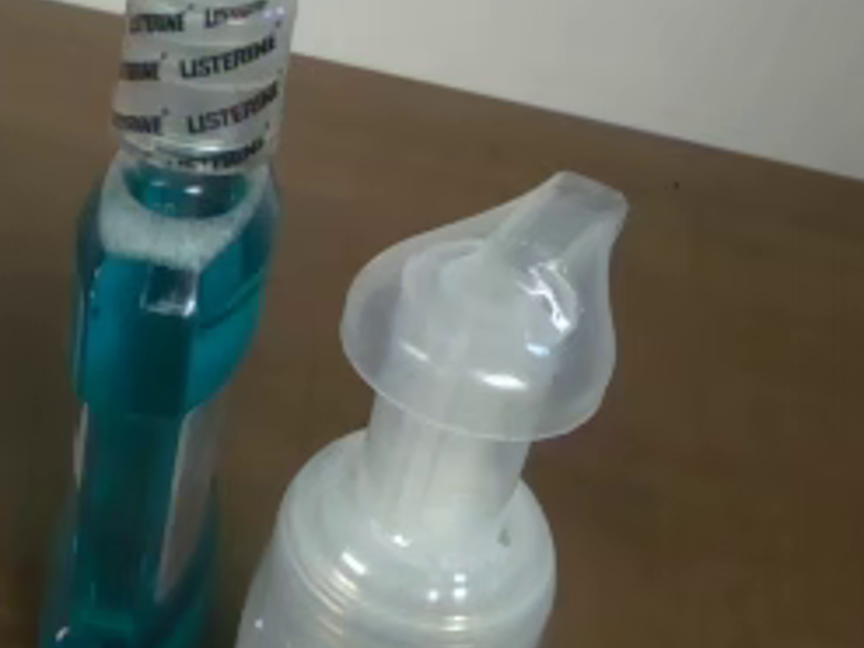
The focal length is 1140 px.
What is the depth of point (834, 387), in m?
0.435
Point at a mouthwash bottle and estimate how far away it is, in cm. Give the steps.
Position in the image: (183, 211)
Edge pixels: (78, 327), (240, 356)
Size in pixels = √((240 − 78)² + (356 − 327)²) = 165 px
Real size ≈ 3.1 cm
Distance = focal length × real size / size in pixels = 1140 × 3.1 / 165 = 21.4 cm
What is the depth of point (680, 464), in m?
0.381
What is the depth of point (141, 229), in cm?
20.6
